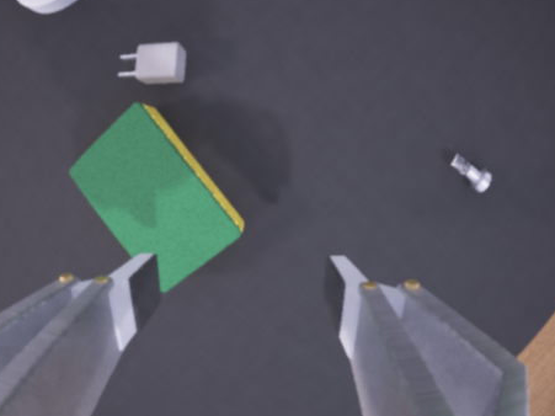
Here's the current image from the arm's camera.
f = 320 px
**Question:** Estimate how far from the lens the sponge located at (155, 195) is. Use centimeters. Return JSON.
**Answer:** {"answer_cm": 18.3}

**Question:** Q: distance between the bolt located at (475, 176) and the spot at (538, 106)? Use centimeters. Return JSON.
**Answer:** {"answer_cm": 11.3}

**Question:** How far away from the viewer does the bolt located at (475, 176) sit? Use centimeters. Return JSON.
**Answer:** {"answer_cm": 20.5}

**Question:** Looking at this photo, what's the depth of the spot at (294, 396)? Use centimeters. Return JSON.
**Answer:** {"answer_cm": 24.9}

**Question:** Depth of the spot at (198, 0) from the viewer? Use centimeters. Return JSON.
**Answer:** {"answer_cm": 19.0}

